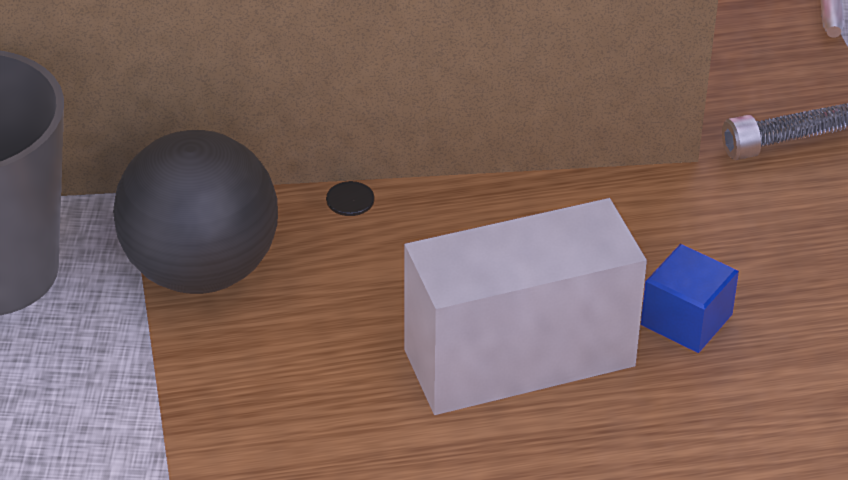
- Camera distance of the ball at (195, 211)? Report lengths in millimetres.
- about 838 millimetres
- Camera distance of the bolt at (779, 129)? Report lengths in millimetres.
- about 943 millimetres
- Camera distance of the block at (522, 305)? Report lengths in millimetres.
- about 810 millimetres
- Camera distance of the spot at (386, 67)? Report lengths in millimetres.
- about 895 millimetres
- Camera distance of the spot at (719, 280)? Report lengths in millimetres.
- about 852 millimetres
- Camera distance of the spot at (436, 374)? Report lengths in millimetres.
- about 820 millimetres
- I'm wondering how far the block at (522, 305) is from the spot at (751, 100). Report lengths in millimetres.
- about 221 millimetres
